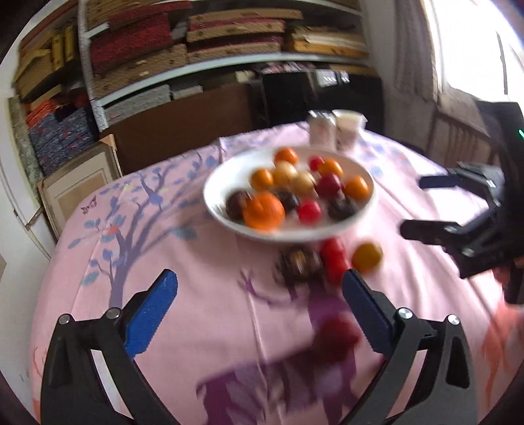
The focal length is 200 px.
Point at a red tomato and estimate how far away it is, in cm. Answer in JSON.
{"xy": [313, 161], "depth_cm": 33.6}
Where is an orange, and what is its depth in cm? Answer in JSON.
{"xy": [330, 165], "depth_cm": 30.3}
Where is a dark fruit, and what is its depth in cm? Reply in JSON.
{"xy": [328, 186], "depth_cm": 26.4}
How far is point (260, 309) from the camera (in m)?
0.178
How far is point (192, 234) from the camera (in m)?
0.265
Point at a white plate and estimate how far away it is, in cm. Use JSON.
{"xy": [232, 176], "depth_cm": 34.6}
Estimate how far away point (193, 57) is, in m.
0.774
